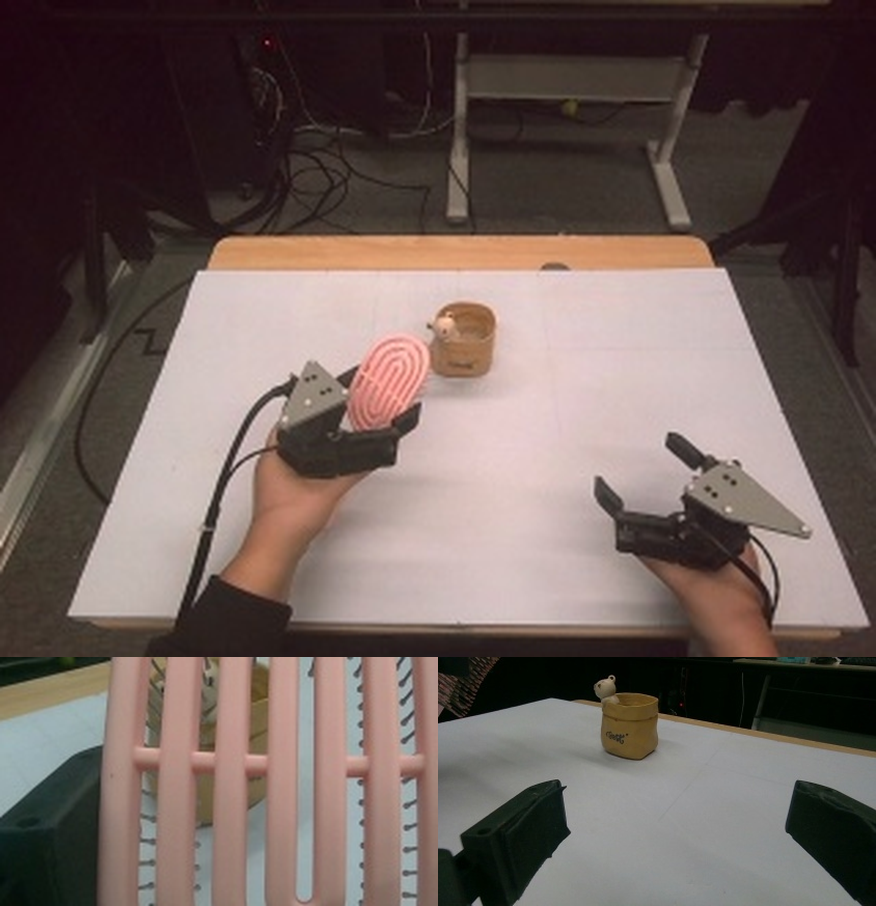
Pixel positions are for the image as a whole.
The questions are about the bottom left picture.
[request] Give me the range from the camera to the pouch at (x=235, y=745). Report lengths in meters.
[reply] The pouch at (x=235, y=745) sits about 0.073 meters away.
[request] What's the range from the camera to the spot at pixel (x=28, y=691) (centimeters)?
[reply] Looks like 42.8 centimeters.
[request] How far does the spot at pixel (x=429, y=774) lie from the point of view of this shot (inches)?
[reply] 2.7 inches, roughly.
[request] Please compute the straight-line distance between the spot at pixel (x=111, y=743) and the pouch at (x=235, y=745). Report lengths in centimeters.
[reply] I'd say 2.1 centimeters.
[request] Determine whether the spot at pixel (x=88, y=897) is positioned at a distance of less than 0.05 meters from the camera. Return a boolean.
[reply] false
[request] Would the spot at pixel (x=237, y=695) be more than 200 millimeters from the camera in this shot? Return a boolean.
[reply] false
